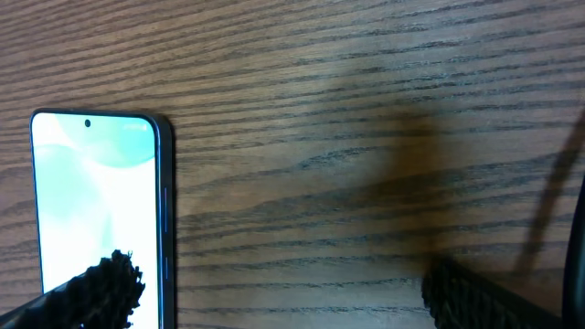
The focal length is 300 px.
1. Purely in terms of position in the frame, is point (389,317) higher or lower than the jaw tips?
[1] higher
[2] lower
[2]
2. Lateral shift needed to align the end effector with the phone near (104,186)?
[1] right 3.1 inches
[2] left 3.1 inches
[2]
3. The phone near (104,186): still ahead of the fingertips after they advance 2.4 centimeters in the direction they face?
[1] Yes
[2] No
[1]
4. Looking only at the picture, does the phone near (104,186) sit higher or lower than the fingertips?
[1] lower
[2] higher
[2]
